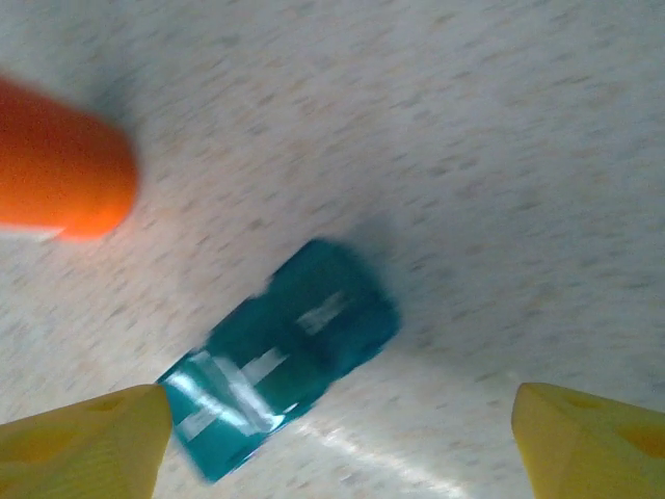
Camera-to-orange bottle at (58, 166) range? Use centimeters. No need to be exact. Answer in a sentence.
Along the camera's viewing axis, the orange bottle at (58, 166) is 13 cm out.
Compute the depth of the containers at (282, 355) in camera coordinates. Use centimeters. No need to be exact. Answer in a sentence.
The containers at (282, 355) appear at a camera distance of 13 cm.
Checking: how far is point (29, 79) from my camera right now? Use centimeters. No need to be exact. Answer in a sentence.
Seen from the camera, point (29, 79) lies at a depth of 18 cm.
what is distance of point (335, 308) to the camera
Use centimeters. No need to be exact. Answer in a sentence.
The camera's distance to point (335, 308) comes out to 13 cm.
